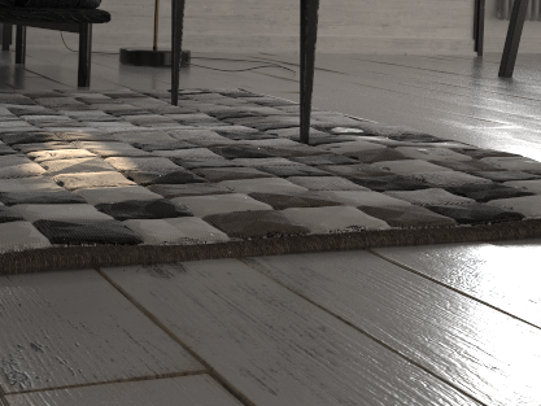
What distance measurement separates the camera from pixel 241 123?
2.32m

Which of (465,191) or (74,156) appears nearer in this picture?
(465,191)

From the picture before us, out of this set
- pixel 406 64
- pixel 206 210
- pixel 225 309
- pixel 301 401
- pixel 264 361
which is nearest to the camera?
pixel 301 401

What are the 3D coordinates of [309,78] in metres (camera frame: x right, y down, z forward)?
(0.07, -0.22, 2.02)

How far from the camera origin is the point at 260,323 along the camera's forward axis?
3.40ft

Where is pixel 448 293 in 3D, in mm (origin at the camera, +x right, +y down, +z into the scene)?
(176, 88, 1162)

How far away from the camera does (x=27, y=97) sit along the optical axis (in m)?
2.68

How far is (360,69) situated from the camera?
4.30m

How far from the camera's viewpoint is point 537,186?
1639mm

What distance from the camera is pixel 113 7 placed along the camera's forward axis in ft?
15.9

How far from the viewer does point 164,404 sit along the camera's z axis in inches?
33.3

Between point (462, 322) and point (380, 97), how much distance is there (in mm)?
2186

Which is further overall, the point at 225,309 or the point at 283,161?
the point at 283,161

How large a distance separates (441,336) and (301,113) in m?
1.05

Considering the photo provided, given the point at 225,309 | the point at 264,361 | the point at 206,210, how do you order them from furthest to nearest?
1. the point at 206,210
2. the point at 225,309
3. the point at 264,361

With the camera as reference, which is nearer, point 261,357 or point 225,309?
point 261,357

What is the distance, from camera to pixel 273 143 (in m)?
2.03

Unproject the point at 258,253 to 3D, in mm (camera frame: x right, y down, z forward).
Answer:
(-13, 54, 1287)

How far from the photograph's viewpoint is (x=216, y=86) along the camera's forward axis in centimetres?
335

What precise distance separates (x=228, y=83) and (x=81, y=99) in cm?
85

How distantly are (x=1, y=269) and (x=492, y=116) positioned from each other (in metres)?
1.87

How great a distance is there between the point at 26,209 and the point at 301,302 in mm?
411

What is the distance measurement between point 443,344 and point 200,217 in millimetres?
475
